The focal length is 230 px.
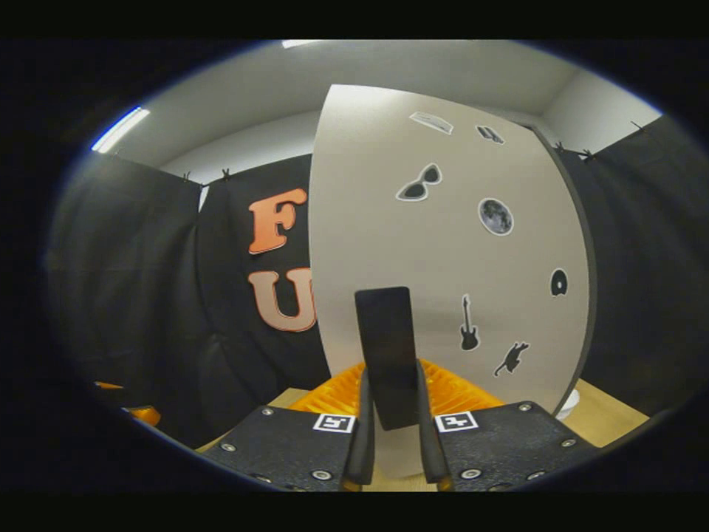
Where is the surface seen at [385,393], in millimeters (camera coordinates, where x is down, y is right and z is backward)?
(100, 18, -130)

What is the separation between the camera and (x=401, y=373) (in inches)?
5.20

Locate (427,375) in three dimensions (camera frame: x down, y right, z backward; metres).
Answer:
(0.075, 0.042, -0.114)

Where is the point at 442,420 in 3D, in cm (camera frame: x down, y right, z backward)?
(6.5, 3.0, -5.8)

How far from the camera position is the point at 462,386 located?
0.091m

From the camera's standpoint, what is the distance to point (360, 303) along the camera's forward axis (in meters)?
0.138

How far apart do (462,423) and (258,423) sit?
8.0 cm

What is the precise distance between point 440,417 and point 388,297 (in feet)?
0.296

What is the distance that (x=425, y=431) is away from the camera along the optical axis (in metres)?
0.057

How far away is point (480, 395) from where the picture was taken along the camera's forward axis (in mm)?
77

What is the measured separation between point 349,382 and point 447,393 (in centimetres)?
5.6

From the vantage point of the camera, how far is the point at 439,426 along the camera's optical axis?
55 mm

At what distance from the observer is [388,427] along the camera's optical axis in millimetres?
127

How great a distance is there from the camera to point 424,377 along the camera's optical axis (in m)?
0.110

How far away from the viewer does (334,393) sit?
0.099 m

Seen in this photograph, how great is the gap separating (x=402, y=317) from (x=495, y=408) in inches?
3.52
